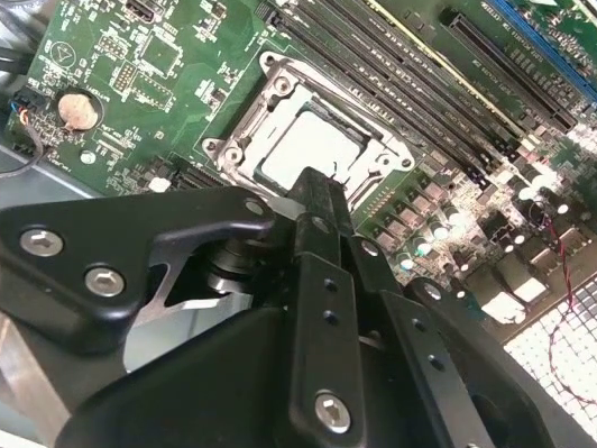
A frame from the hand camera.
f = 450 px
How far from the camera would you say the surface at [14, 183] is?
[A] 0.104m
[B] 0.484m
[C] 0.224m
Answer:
[C] 0.224m
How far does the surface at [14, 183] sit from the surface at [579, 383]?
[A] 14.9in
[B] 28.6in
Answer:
[A] 14.9in
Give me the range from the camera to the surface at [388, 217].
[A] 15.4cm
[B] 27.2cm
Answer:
[B] 27.2cm
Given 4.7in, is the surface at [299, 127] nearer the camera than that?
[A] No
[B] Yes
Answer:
[A] No
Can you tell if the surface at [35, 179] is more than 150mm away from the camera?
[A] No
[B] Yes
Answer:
[B] Yes
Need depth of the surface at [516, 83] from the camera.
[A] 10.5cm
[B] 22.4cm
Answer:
[B] 22.4cm
